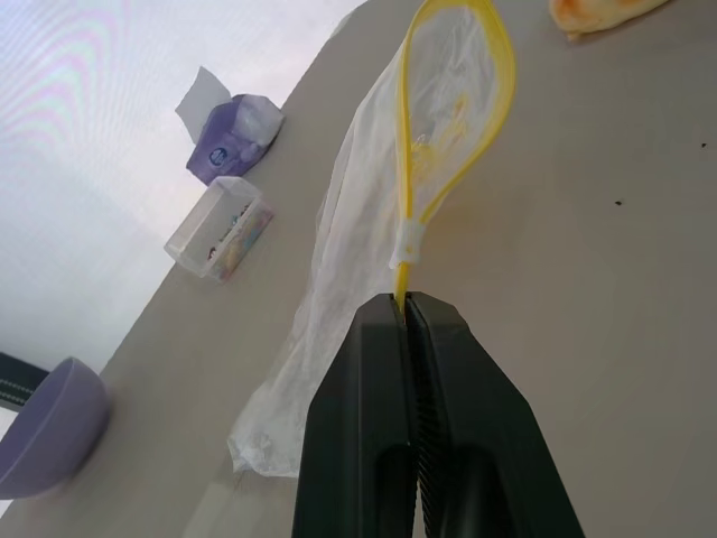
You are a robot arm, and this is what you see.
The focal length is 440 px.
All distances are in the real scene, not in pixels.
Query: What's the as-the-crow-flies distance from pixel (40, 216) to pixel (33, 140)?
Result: approximately 122 mm
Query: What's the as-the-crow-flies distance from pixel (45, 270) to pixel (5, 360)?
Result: approximately 163 mm
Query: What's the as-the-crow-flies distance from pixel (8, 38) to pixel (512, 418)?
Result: approximately 888 mm
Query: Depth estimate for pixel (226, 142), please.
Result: approximately 612 mm
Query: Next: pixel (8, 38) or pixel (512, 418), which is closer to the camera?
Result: pixel (512, 418)
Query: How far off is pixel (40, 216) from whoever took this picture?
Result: approximately 720 mm
